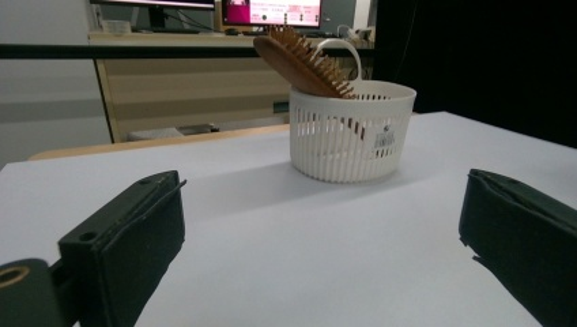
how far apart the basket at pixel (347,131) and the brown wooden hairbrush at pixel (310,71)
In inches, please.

3

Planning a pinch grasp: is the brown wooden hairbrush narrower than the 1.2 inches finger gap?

Nope

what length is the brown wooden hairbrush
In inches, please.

4

